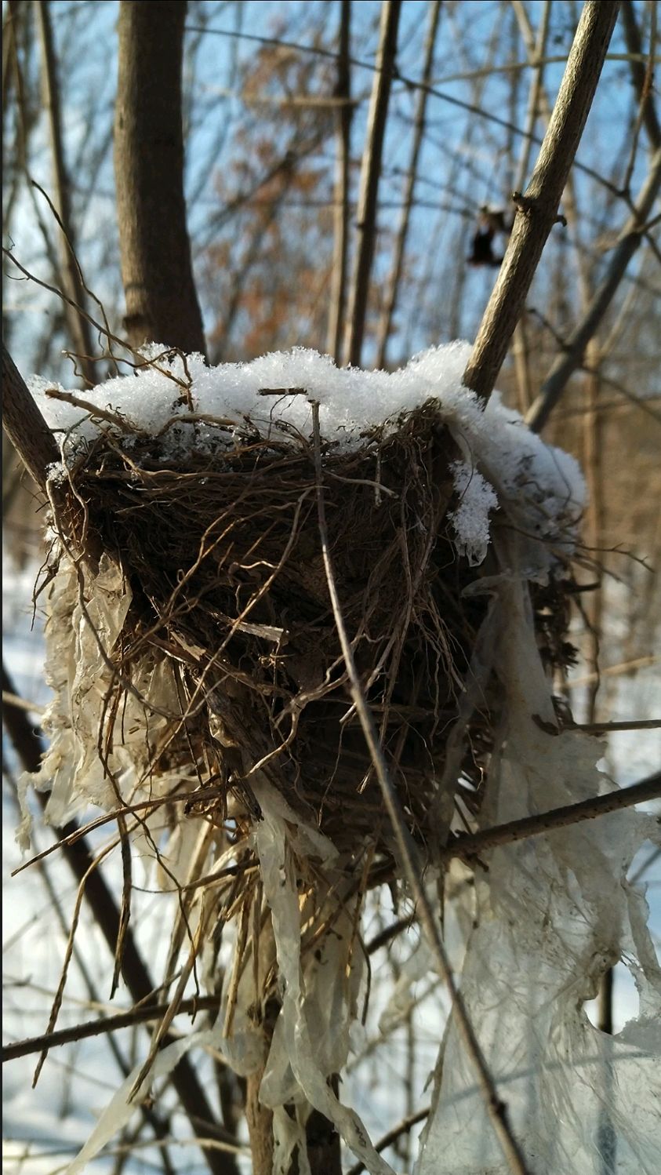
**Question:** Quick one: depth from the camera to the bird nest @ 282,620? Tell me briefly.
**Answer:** Its depth is about 26.4 cm.

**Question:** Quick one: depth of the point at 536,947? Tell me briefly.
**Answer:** Its depth is about 27.7 cm.

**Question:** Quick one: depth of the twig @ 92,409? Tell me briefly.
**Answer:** Its depth is about 24.3 cm.

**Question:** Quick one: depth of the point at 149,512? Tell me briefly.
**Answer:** Its depth is about 26.0 cm.

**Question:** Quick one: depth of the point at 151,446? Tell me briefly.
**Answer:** Its depth is about 26.2 cm.

